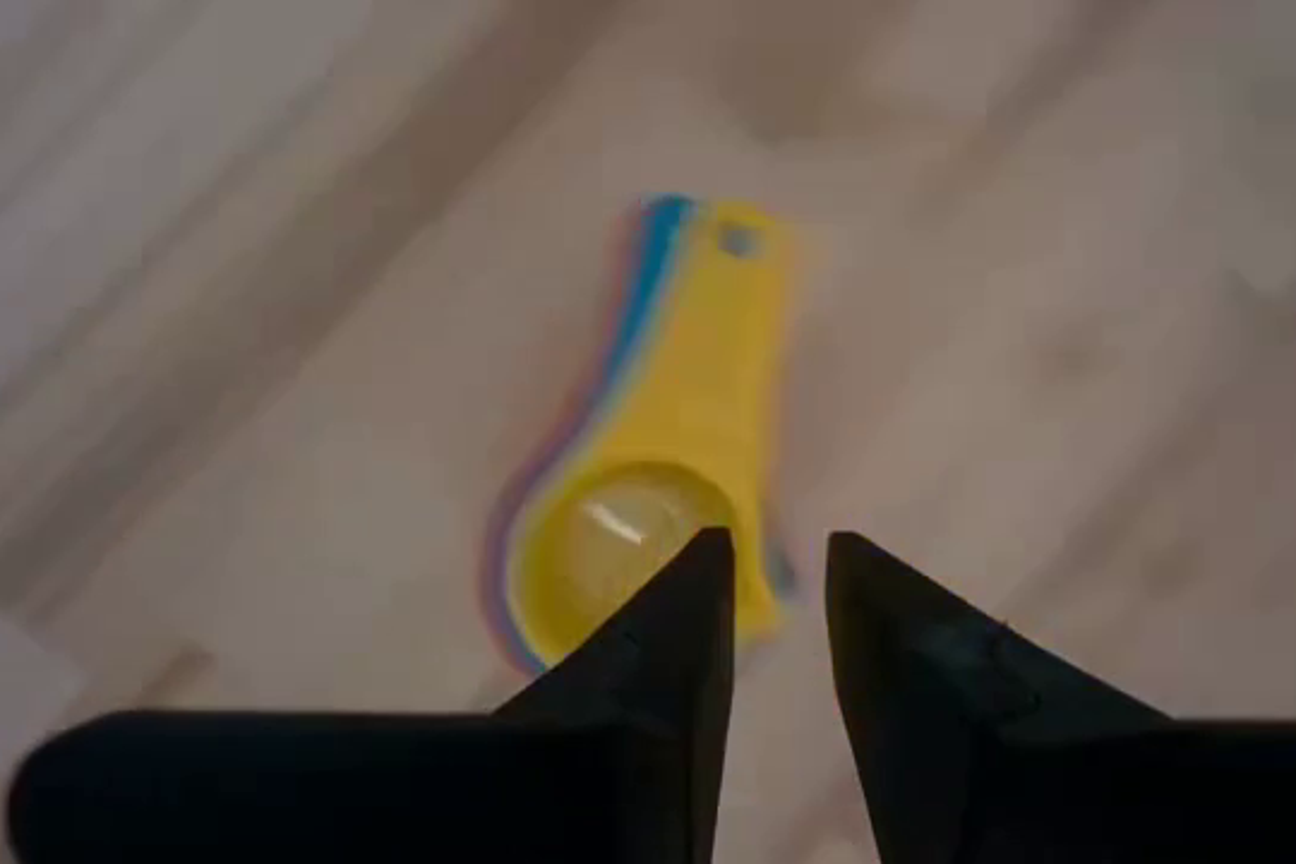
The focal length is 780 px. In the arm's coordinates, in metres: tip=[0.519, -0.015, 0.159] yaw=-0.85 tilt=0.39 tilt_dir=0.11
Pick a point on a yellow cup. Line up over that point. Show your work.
Yellow cup: at (646, 529)
Spot straight below the gripper: (647, 482)
Error right in the picture ≈ -0.007 m
Error up in the picture ≈ -0.008 m
Picture right, in the arm's axes = (cos(yaw), sin(yaw)) = (cos(-0.85), sin(-0.85)) = (0.660, -0.751)
Picture up, in the arm's axes = (-sin(yaw), cos(yaw)) = (0.751, 0.660)
Move = error right * picture right + error up * picture up = -0.007 * (0.660, -0.751) + (-0.008) * (0.751, 0.660) = (-0.011, 0.000) m
Target = tip + move = (0.519, -0.015) + (-0.011, 0.000) = (0.508, -0.015) m
Distance to move = sqrt((-0.011)^2 + 0.000^2) = 0.011 m
Already lined up (within 0.02 m)? 0.011 < 0.02, so yes
